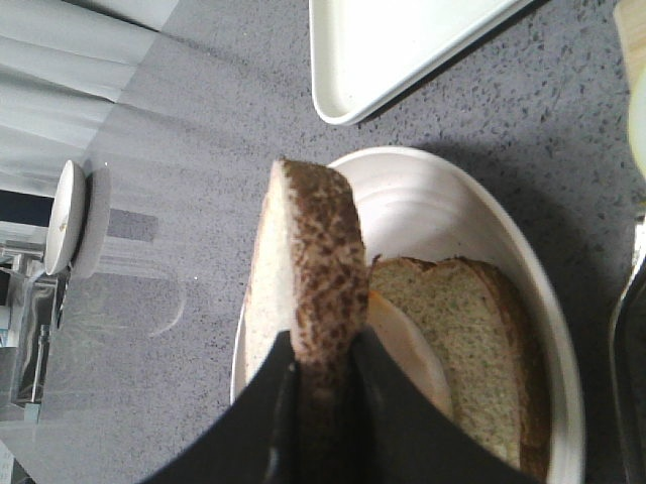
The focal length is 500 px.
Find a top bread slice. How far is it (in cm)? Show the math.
Pixel: (465, 307)
Endpoints: (447, 379), (532, 326)
Size in pixels = √((532 − 447)² + (379 − 326)²) = 100 px
Real size ≈ 3.3 cm
Depth = focal length × real size ÷ size in pixels = 500 × 3.3 ÷ 100 = 16.5 cm
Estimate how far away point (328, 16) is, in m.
0.307
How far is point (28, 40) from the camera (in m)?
0.670
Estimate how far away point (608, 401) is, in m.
0.144
